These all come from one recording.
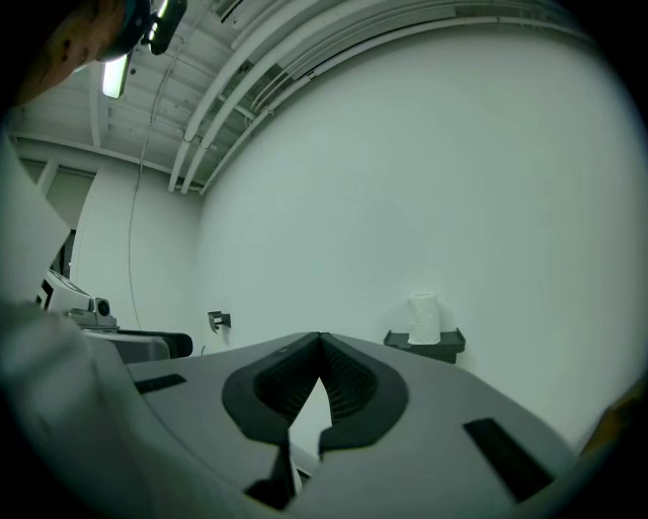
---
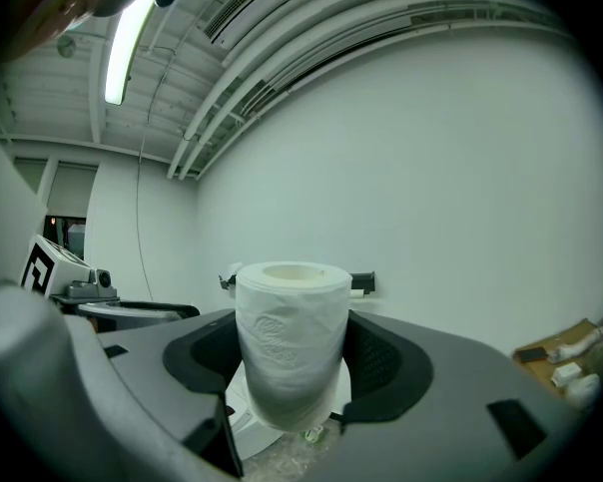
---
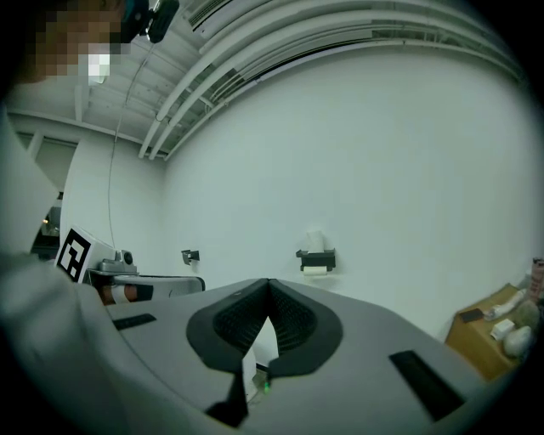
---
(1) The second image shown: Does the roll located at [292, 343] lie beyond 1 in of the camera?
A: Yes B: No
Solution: A
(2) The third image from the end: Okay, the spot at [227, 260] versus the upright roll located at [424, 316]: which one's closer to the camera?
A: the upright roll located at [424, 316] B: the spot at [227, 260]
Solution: A
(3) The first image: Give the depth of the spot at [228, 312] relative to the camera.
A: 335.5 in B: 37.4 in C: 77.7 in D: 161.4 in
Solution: B
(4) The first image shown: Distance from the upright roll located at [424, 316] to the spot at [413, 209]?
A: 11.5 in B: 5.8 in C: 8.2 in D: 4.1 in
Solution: A
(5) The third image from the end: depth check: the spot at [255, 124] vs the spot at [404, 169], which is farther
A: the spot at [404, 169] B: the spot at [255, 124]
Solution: B
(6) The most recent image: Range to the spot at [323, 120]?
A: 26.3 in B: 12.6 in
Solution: A
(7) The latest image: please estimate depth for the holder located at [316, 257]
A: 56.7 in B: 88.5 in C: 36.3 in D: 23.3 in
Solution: D
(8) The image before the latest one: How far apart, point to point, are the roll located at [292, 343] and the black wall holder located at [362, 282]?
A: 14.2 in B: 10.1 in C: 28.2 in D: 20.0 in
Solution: C
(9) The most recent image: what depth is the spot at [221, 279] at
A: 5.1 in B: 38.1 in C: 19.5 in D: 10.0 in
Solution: B
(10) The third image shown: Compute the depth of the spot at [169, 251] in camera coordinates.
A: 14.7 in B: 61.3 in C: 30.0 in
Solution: B
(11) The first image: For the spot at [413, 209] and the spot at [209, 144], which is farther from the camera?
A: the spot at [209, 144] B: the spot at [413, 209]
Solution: A
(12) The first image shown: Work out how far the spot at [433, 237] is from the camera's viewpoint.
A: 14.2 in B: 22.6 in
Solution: A
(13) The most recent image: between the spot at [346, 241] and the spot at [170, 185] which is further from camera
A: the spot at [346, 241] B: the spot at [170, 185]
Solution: B
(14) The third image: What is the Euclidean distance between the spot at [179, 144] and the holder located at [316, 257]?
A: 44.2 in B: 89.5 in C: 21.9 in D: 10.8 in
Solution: B
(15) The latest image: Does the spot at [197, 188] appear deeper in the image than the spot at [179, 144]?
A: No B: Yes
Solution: A
